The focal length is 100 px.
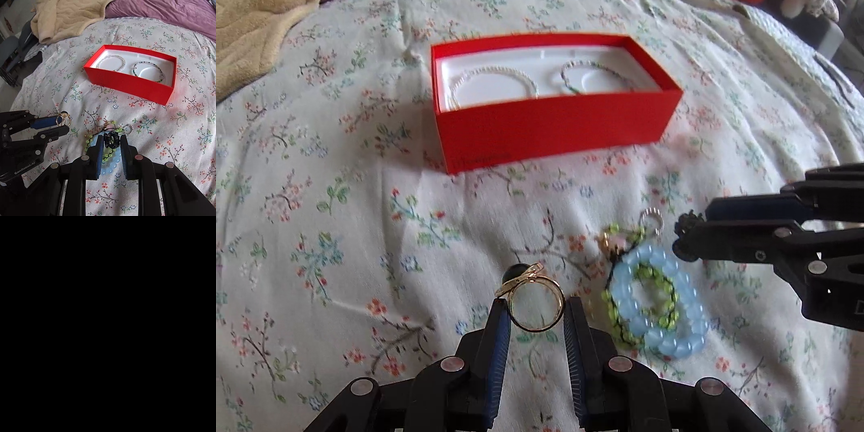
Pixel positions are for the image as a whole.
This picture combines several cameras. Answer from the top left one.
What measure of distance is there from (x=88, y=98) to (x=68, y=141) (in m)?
0.103

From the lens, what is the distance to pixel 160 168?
60 mm

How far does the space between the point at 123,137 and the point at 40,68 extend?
1.817 feet

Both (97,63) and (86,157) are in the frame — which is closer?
(86,157)

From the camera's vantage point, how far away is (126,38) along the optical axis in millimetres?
295

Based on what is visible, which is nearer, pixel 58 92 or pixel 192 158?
pixel 192 158

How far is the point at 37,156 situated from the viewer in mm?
88

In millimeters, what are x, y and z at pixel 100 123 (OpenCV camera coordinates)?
(-15, 30, 190)

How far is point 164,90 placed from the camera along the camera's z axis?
0.478 ft

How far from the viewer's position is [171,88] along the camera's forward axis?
13.3cm

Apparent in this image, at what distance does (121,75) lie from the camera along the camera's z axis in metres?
0.171

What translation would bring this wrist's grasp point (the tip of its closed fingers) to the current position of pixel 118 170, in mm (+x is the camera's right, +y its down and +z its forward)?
(10, 63, 20)

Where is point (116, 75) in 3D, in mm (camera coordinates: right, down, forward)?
(14, -60, 179)

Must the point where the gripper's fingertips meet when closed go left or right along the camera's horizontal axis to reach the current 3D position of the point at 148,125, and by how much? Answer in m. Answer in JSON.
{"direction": "right", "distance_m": 0.063}

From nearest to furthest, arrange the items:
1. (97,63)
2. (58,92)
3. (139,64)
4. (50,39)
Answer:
1. (139,64)
2. (97,63)
3. (58,92)
4. (50,39)

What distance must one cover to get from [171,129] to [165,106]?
0.050 m

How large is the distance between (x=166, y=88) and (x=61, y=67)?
0.343m

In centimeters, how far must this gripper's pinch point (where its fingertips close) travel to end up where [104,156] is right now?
5.7

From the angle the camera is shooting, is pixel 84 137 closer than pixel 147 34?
Yes

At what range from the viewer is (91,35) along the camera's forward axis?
356 mm

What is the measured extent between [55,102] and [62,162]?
6.02 inches

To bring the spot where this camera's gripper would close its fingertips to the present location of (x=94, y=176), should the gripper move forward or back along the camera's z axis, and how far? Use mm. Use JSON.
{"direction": "back", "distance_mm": 68}

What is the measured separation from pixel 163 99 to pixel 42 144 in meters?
0.206

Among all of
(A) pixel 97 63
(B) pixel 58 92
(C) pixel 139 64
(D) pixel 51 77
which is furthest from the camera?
(D) pixel 51 77

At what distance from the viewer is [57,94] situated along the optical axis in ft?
0.837

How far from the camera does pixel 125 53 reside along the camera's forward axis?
21.7 cm

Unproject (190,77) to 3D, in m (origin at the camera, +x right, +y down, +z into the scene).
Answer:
(0.205, -0.080, 0.187)
